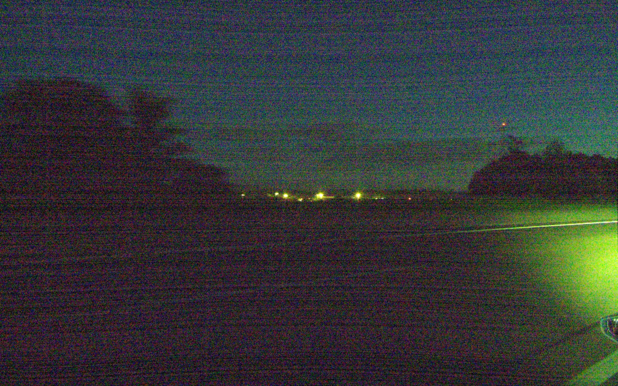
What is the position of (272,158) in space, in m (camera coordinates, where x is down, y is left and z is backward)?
(-3.68, 4.00, -32.53)

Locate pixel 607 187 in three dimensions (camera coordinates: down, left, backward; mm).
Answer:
(-1847, -73005, -78061)

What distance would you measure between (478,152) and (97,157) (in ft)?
194

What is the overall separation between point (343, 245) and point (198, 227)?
4.17 metres

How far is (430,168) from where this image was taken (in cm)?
4488

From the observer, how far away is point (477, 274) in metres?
6.04

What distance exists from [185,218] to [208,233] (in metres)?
0.76

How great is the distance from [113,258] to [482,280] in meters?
7.45

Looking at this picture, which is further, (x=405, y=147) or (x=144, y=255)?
(x=405, y=147)

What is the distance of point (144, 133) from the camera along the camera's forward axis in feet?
152

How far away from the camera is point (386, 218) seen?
12.8 meters

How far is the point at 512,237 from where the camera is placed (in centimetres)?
1177

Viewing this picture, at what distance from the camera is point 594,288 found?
5.36 meters

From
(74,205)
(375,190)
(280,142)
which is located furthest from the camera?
(375,190)

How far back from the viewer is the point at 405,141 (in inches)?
1651

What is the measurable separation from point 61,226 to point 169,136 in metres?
45.8

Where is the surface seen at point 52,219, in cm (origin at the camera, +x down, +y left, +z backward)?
(53, 605, -740)

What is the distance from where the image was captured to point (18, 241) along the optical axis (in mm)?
7058

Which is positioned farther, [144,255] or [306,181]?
[306,181]

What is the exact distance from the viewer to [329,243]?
9.38 meters

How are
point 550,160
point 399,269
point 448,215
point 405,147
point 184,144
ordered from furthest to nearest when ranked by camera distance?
point 550,160 → point 184,144 → point 405,147 → point 448,215 → point 399,269

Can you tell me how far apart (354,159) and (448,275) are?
32596 mm

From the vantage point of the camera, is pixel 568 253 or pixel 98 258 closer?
pixel 98 258
